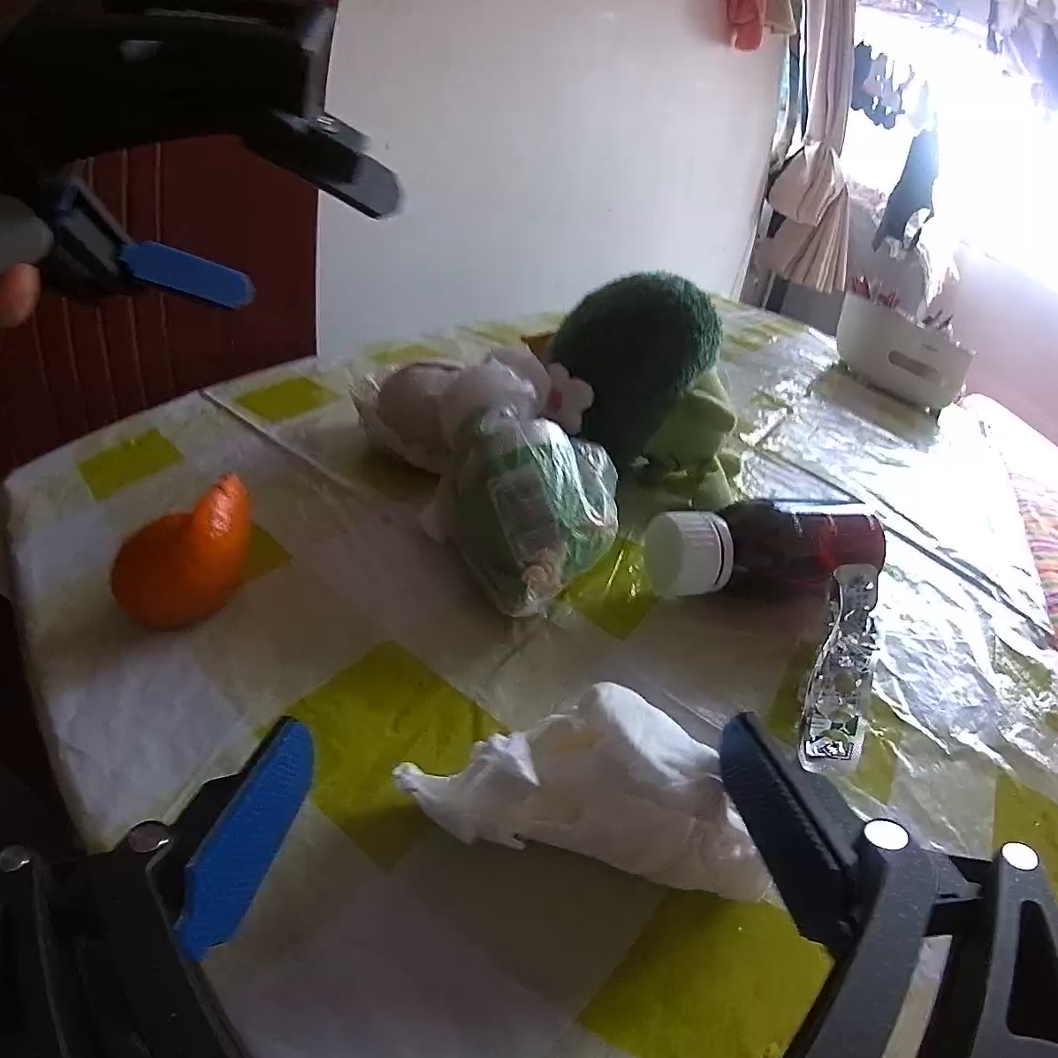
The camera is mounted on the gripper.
To guide a person at the camera from the crumpled tissue to the dark bottle located at (769, 544), do I say go right or left?
[1] left [2] right
[2]
If the arm on the image's left takes whichever of the two is further left, which does it take, the dark bottle located at (769, 544) or the crumpled tissue?
[1] the dark bottle [2] the crumpled tissue
[2]
At a constant speed, which of the bagged packet located at (530, 513) or the crumpled tissue would the camera reach sooner if heading straight for it?
[1] the crumpled tissue [2] the bagged packet
[1]
Which direction should the crumpled tissue be pushed, away from the camera or toward the camera, so it ends up the same distance from the lens as the green plush toy?
[1] away from the camera [2] toward the camera
[1]
